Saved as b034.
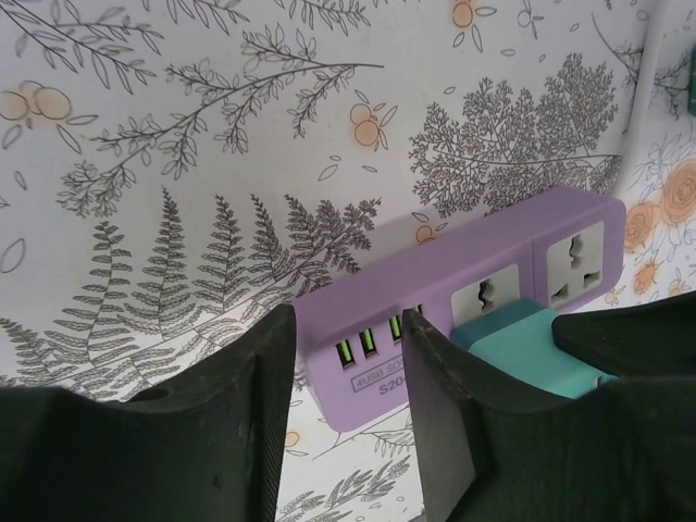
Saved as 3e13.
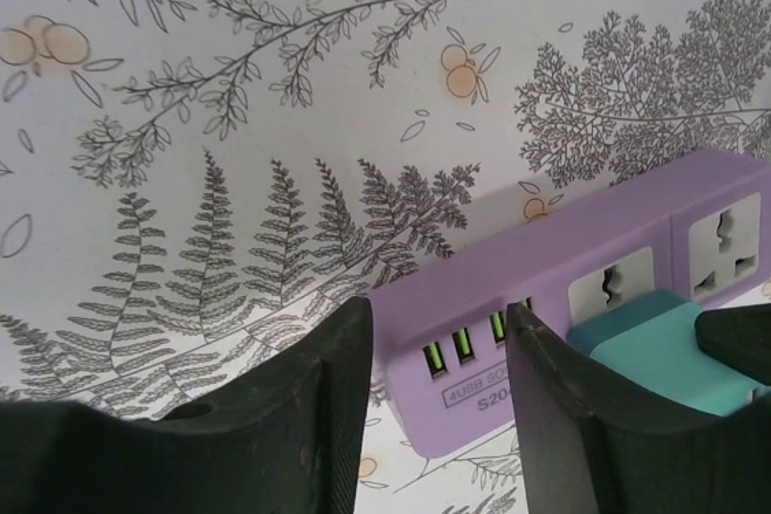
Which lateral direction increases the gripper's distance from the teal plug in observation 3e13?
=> left
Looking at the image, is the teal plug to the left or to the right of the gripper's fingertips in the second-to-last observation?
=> right
